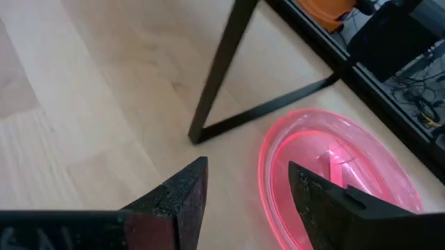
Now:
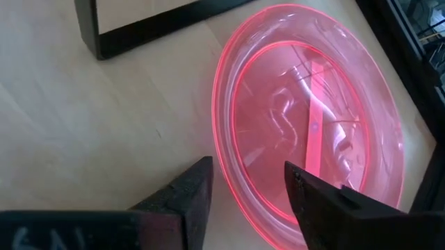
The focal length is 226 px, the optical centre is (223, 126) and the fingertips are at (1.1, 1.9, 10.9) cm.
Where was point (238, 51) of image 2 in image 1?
[274, 139]
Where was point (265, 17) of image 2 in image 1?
[291, 118]
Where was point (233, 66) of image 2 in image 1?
[271, 148]
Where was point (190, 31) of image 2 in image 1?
[244, 127]
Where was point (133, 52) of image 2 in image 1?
[213, 140]
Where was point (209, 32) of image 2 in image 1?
[255, 129]
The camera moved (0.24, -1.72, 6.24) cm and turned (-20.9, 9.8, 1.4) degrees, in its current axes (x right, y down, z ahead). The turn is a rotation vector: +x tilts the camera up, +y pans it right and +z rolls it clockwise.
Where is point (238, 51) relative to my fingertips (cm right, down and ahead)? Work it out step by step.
Match in image 1: (274, 139)
Lens distortion: small
Corrected for the turn = (274, 139) rotated by (20.9, -9.8, -1.4) degrees = (235, 54)
Parallax in x = 235 - 238 = -3 px, too small to triangulate
Depth ≈ 12.6 cm
Right of the camera = (x - centre x) · depth / focal length = (238 - 223) · 12.6 / 226 = 0.8 cm
Down from the camera = (y - centre y) · depth / focal length = (51 - 126) · 12.6 / 226 = -4.2 cm
From the fingertips = (right, down, depth) - fingertips = (0.8, -4.2, 12.6) - (1.1, 1.9, 10.9) = (-0.3, -6.1, 1.7) cm
Between the fingers? no
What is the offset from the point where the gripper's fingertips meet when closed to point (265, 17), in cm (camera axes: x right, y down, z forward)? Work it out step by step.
Match in image 1: (291, 118)
Lens distortion: small
Corrected for the turn = (291, 118) rotated by (20.9, -9.8, -1.4) degrees = (253, 31)
Parallax in y = 31 - 17 = 14 px
Pixels from centre = 31 - 126 = -95 px
Depth = (focal length · move down - pixels from centre · move ahead) / parallax = (226 · (-1.72) - (-95) · 6.24) / 14 = (-388.72 - (-592.8)) / 14 = 204.08 / 14 = 14.6 cm
Right of the camera = (x - centre x) · depth / focal length = (265 - 223) · 14.6 / 226 = 2.7 cm
Down from the camera = (y - centre y) · depth / focal length = (17 - 126) · 14.6 / 226 = -7.0 cm
From the fingertips = (right, down, depth) - fingertips = (2.7, -7.0, 14.6) - (1.1, 1.9, 10.9) = (1.6, -8.9, 3.7) cm
Between the fingers? no
